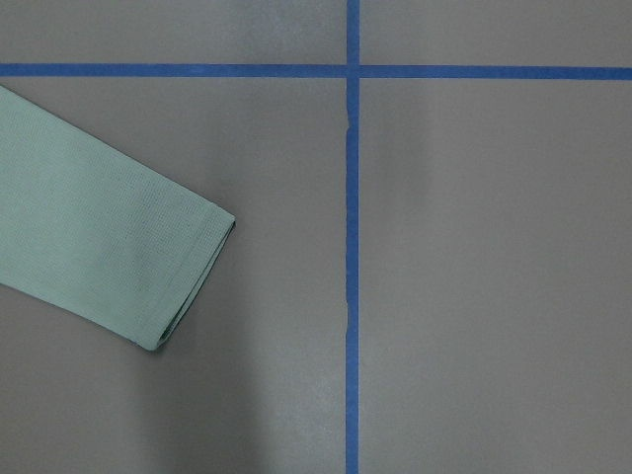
- Guess how far the surface at (x=57, y=256) is from the lens. Answer in centimetres. A rough figure will do. Just the number.
= 35
- What depth does the camera see the surface at (x=557, y=119) at (centimetres)? A rough figure will do. Just the number.
= 36
- the depth at the surface at (x=275, y=449) (centimetres)? A rough figure will do. Just the number.
= 36
- If I'm looking through this camera, how far away is the surface at (x=404, y=39) (centimetres)? A rough figure will do. Just the number.
= 36
- How far into the scene is the surface at (x=512, y=119), counting from the camera (centimetres)? A rough figure will do. Just the number.
= 36
